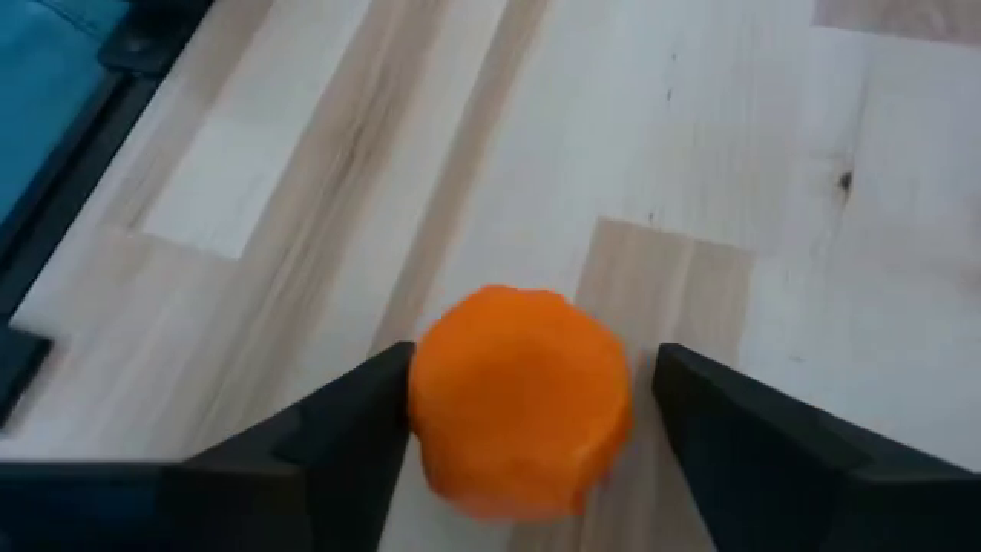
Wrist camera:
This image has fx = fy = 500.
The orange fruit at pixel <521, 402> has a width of 1.4 in.
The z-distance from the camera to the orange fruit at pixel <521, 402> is 3.2 in.
